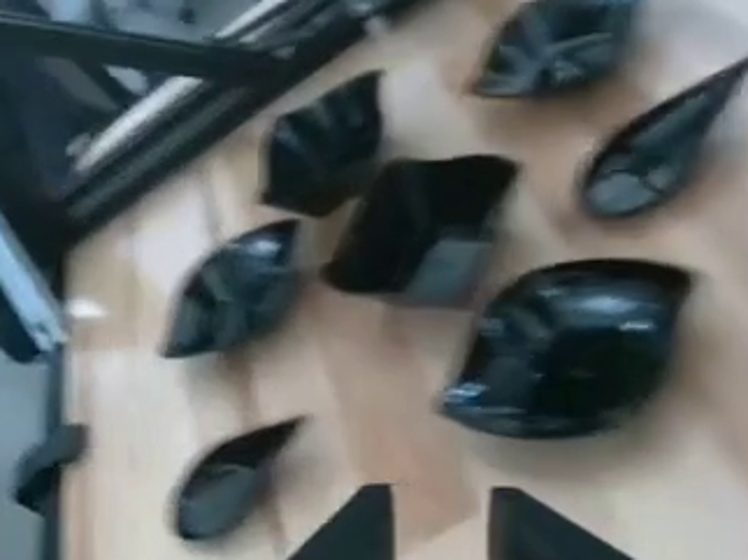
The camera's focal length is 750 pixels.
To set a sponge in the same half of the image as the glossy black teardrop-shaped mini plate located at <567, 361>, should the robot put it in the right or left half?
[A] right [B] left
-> A
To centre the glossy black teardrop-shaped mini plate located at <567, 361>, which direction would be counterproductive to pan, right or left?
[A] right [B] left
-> B
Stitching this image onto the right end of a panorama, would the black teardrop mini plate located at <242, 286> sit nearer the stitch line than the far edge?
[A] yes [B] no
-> A
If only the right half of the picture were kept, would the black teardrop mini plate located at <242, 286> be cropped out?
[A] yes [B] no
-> A
